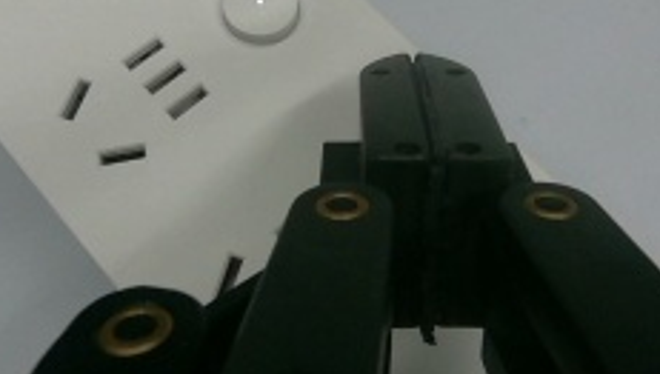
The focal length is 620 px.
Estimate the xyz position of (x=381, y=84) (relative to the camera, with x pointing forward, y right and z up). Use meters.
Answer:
(0.096, 0.008, 0.016)

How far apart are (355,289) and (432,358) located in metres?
0.040

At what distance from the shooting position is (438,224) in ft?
0.266

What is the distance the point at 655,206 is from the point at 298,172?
87mm

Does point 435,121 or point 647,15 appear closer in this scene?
point 435,121

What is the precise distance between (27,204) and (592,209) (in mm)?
116

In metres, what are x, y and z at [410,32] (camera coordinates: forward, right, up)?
(0.152, 0.020, 0.039)

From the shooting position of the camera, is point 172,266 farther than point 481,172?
Yes

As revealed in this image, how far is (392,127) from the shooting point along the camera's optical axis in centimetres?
8.5

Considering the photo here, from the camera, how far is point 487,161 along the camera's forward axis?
0.079m

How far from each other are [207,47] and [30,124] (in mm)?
34

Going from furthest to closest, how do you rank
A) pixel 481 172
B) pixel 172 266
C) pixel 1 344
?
pixel 1 344
pixel 172 266
pixel 481 172

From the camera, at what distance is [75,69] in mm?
114

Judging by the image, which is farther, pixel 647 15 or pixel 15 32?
pixel 647 15

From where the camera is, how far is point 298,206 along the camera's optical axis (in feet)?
0.246

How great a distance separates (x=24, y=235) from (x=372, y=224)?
0.311 ft

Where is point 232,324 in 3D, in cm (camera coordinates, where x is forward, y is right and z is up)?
(7.1, -1.1, -1.5)

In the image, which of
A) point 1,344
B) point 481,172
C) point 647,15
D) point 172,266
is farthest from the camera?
point 647,15

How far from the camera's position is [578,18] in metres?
0.154

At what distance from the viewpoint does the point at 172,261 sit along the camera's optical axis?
0.346 ft

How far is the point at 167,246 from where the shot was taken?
0.106 m

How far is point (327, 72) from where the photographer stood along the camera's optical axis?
0.116 meters

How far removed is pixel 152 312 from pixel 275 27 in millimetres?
67
